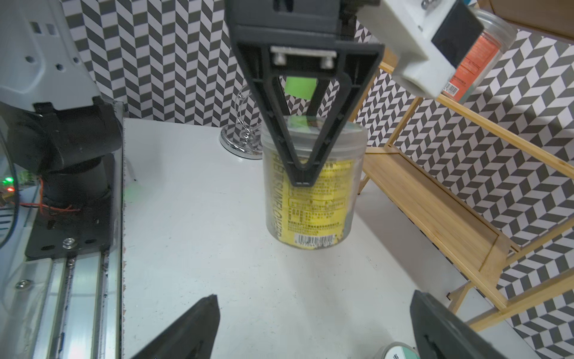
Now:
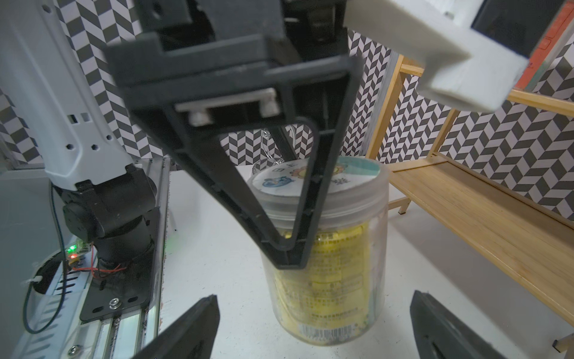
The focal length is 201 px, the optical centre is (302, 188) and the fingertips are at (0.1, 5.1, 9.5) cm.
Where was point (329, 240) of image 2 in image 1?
[330, 169]
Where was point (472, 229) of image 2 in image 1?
[409, 203]
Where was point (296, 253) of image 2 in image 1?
[310, 173]
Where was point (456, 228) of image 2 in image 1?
[397, 200]
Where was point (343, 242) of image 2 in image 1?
[338, 171]
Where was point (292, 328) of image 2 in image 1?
[288, 240]
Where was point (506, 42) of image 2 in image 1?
[447, 55]
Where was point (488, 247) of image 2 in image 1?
[418, 216]
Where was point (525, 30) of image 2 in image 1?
[456, 50]
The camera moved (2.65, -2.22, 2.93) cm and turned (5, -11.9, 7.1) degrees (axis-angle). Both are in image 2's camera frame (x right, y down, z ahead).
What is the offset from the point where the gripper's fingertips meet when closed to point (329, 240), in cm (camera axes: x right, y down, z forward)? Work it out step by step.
Same point in image 1: (330, 169)
Lens distortion: small, but non-square pixels can throw off triangulation
Depth by eye ≈ 9.0 cm
Right of the camera = (x - centre x) * depth / focal length = (329 - 302) * 9.0 / 201 = 1.2 cm
Down from the camera = (y - centre y) * depth / focal length = (240 - 188) * 9.0 / 201 = 2.3 cm
Offset = (right, down, depth) - fingertips = (1.2, 2.3, 9.0) - (0.1, 5.1, 9.5) = (1.1, -2.8, -0.5) cm
Would closing now pinch that exact spot? no
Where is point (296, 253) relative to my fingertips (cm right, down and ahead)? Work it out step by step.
Same point in image 1: (310, 173)
Lens distortion: small, but non-square pixels can throw off triangulation
Depth by eye ≈ 8.7 cm
Right of the camera ≈ -0.3 cm
Down from the camera ≈ 2.6 cm
Offset = (right, down, depth) - fingertips = (-0.3, 2.6, 8.7) - (0.1, 5.1, 9.5) = (-0.4, -2.5, -0.8) cm
Would closing now pinch that exact spot? no
